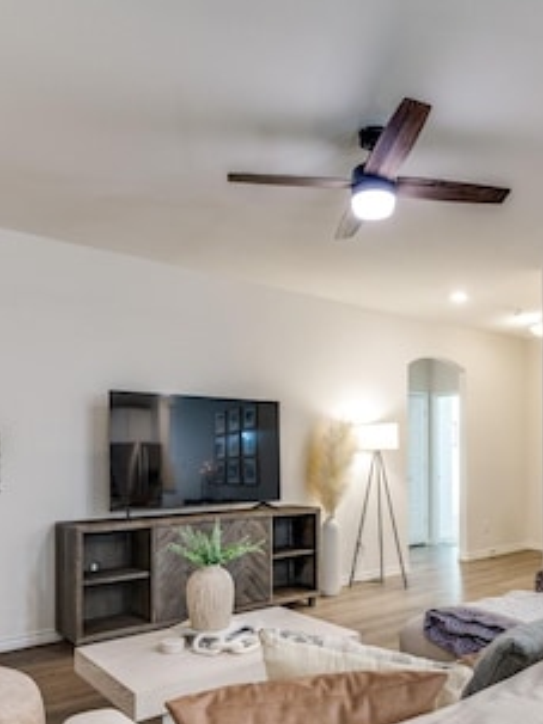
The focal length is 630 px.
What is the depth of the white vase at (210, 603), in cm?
268.2
